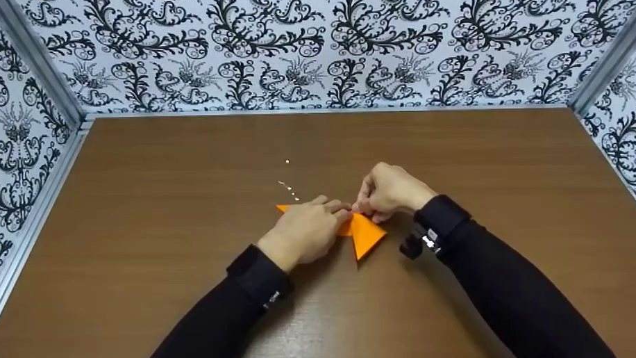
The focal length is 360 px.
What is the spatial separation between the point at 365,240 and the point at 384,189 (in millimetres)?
92

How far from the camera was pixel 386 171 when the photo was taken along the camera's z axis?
0.616m

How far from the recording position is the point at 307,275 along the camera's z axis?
596mm

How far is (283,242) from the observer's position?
1.666 feet

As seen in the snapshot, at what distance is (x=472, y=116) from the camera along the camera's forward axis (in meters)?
0.894

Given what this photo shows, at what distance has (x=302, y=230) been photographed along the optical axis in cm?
52.7

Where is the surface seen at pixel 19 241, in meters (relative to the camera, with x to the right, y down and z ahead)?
(-0.580, 0.123, 0.664)

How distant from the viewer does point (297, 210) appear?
0.564 m

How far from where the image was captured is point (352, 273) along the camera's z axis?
599mm

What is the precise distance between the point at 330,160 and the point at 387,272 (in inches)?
10.16

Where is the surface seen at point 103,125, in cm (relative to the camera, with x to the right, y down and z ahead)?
(-50.2, -12.4, 82.1)

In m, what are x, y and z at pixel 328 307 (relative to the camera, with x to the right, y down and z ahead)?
(0.016, 0.200, 0.559)

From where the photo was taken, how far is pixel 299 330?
1.748ft

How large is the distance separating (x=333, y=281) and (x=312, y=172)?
0.754 feet

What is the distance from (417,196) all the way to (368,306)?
0.185 meters

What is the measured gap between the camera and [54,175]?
77.7 centimetres
